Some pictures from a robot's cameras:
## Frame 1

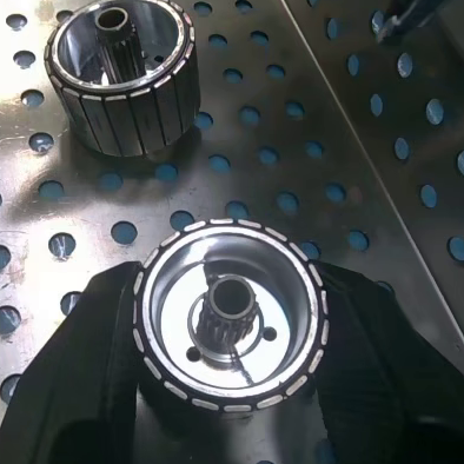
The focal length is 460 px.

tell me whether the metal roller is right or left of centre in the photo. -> left
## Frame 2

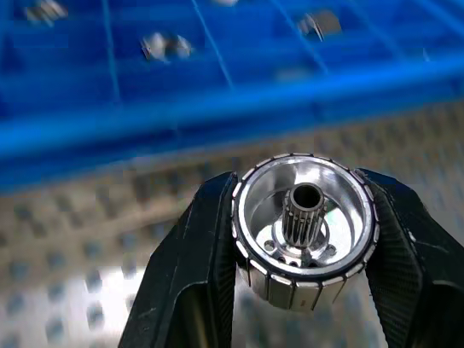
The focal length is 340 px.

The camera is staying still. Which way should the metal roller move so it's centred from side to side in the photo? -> left
